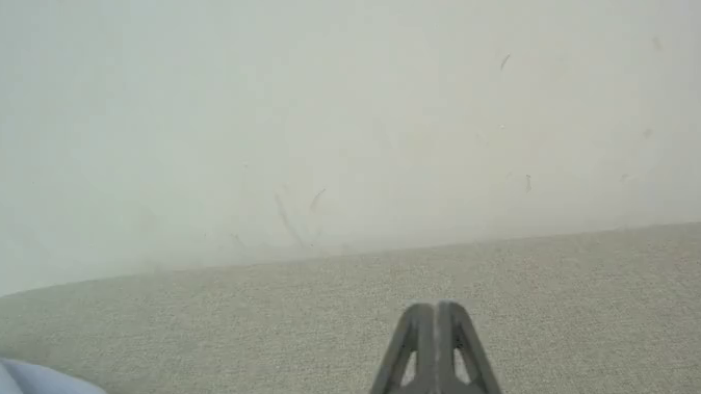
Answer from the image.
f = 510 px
From where this photo was taken, how far away is the surface at column 310, row 336?
(A) 680 mm
(B) 345 mm
=> B
Relative to the camera, is the surface at column 117, row 364 nearer than the surface at column 228, row 82?
(A) No
(B) Yes
=> B
How far does the camera sit from the surface at column 340, row 85?
(A) 515 mm
(B) 2088 mm
(C) 1037 mm
(D) 256 mm
=> A
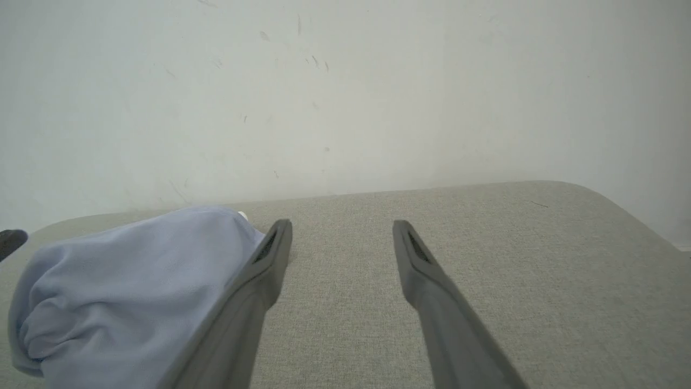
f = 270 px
From where this photo was taken, how far away is the surface at column 101, row 225?
(A) 486 mm
(B) 847 mm
=> A
Relative to the camera, is the surface at column 550, row 100 nearer than the surface at column 207, row 200?
(A) No
(B) Yes
=> B
How far does the camera sit from the surface at column 460, row 224?
(A) 343 mm
(B) 221 mm
=> A
